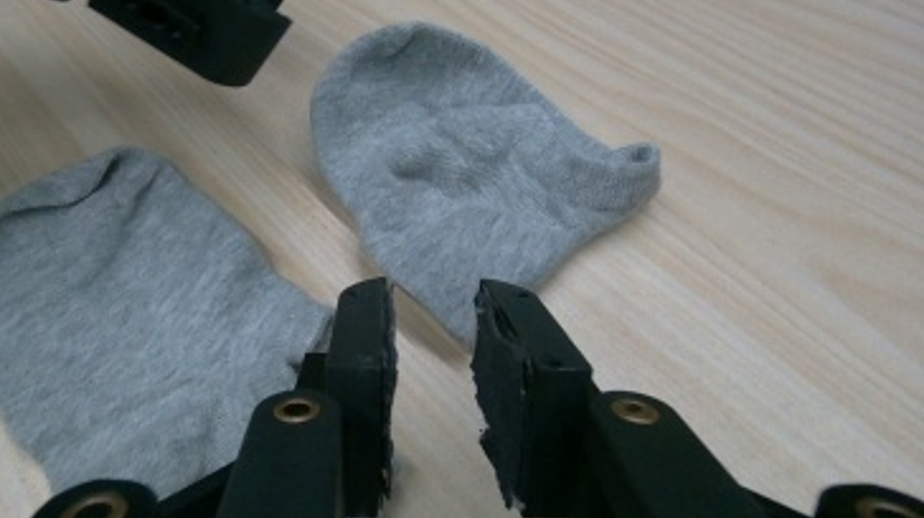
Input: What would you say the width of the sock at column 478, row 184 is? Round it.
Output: 4 inches
